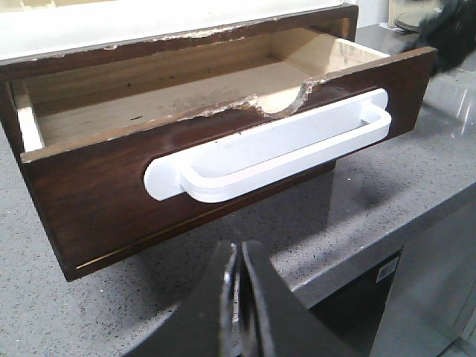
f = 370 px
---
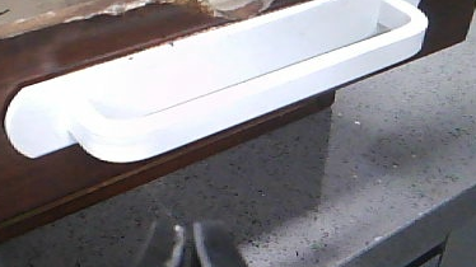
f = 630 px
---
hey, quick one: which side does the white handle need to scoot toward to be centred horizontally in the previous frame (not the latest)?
left
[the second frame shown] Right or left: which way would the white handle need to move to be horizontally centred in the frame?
right
